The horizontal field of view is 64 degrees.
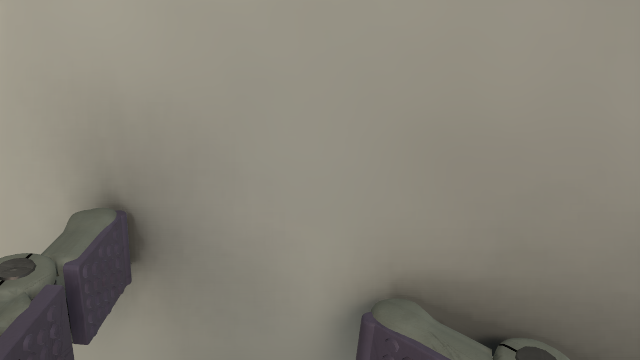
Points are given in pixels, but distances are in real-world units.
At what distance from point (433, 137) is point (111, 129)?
7.7cm

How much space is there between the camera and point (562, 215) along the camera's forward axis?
8.5cm

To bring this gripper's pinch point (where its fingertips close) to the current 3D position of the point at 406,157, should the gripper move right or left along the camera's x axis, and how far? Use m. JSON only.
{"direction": "right", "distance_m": 0.020}

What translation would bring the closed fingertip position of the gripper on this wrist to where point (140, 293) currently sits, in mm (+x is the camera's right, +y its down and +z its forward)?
(-50, 11, 17)

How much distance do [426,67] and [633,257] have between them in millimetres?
46

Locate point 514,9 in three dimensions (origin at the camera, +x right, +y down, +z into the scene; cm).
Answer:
(2.8, -2.4, 7.3)

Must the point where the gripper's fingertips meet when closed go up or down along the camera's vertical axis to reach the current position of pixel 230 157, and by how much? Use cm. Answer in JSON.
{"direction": "up", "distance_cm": 2.9}

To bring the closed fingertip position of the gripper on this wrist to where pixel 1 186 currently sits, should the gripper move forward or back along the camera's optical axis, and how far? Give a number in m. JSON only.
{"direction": "forward", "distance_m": 0.019}

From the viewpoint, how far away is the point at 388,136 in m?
0.092

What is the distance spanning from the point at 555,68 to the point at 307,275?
0.070 m

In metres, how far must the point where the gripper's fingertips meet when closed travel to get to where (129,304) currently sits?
0.062

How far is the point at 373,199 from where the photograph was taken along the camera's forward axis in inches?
3.94

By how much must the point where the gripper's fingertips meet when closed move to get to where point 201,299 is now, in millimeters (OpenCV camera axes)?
(-29, 10, 5)

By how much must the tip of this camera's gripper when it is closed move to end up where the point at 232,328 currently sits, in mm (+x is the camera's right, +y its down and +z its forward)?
(-20, 18, 5)

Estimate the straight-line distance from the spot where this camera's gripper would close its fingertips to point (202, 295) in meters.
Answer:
0.030

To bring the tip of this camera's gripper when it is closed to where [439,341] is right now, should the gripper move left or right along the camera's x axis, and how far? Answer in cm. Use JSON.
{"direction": "right", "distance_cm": 2.7}

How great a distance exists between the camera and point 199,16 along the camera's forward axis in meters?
0.095

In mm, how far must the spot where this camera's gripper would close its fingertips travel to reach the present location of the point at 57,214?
76

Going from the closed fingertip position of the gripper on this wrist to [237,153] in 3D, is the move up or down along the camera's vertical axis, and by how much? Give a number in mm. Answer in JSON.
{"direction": "up", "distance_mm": 29}

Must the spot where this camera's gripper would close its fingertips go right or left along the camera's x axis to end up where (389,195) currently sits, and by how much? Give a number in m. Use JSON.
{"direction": "right", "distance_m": 0.018}
